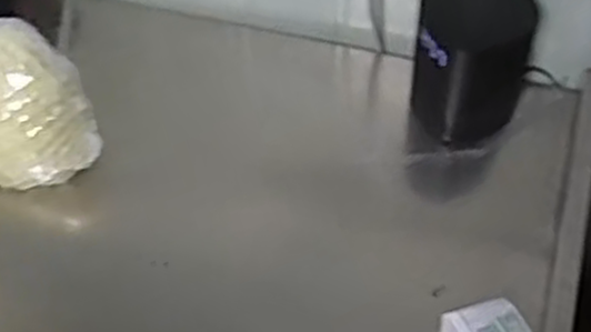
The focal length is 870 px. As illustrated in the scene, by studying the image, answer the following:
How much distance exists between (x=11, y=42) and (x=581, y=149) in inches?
20.02

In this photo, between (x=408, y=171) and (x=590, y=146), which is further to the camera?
(x=408, y=171)

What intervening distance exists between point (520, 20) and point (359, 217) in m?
0.296

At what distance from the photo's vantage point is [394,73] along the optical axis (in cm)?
89.8

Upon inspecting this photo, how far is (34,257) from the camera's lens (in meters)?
0.819

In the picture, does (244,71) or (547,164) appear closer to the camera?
(547,164)

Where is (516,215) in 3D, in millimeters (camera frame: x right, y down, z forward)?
(220, 50, 850)

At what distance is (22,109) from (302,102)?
11.92 inches

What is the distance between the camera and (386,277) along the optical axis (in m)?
0.949

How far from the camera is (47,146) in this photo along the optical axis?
2.539 feet

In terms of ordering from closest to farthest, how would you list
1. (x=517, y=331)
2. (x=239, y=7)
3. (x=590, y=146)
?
(x=517, y=331)
(x=590, y=146)
(x=239, y=7)

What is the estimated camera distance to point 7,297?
79.7cm

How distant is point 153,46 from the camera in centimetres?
93.3

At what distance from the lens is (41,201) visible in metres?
0.848

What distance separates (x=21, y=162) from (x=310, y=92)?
12.18 inches

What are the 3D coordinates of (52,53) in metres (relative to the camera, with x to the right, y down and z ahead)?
(-0.204, -0.094, 0.760)

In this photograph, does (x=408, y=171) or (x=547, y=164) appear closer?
(x=547, y=164)

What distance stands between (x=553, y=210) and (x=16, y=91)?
48.8cm

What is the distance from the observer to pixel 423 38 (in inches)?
30.08

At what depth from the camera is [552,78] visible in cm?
87.6

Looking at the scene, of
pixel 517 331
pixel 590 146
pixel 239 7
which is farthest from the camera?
pixel 239 7

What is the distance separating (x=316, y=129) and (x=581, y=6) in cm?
29.9

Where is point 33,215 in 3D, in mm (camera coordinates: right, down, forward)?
(-247, 48, 839)
